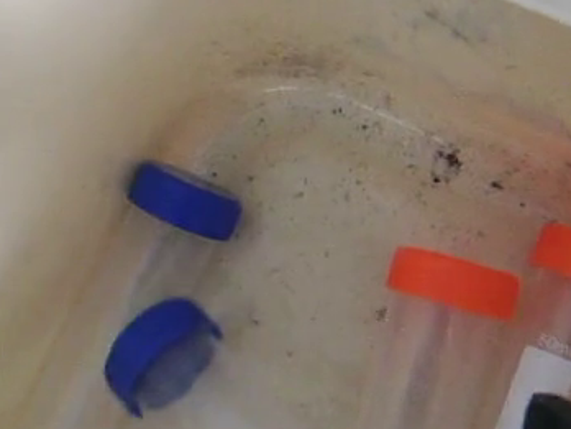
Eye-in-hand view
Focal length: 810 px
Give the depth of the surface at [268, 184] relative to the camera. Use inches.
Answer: Around 10.1 in.
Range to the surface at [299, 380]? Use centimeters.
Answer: 24.7 cm, roughly.
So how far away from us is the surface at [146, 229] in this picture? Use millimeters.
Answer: About 256 mm from the camera.
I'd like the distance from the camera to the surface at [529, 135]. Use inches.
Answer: About 8.8 in.
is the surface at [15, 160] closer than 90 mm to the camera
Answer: No.
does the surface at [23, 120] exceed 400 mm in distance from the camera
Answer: No.
